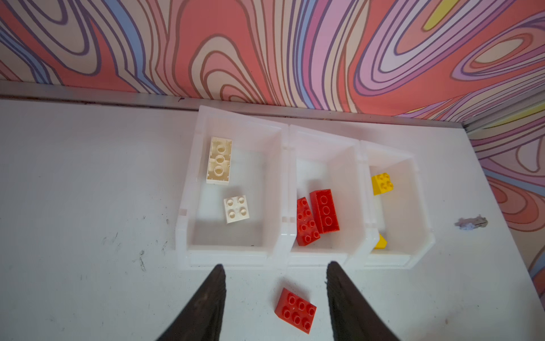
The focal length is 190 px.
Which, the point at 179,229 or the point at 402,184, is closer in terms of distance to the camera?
the point at 179,229

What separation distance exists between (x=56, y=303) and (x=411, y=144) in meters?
0.652

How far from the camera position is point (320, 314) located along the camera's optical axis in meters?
0.281

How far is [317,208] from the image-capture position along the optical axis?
30.6 cm

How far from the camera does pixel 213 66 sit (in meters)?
0.295

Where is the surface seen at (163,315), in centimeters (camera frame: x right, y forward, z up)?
(-13.1, 22.7, -16.5)

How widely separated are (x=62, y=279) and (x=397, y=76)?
1.898 ft

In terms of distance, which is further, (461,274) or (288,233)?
(461,274)

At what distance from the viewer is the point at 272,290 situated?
27.1 centimetres

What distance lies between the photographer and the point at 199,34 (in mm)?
250

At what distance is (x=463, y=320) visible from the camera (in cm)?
35.4

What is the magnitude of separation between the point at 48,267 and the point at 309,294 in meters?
0.320

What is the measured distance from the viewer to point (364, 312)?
0.064 m

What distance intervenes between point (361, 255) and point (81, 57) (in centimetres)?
45.8

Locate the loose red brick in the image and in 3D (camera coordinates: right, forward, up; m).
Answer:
[295,310], at (0.030, 0.257, -0.180)

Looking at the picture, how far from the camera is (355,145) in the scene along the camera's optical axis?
30.0 centimetres

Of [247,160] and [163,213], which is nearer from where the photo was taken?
[163,213]

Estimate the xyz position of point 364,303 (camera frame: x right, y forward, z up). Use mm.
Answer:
(32, 68, -46)
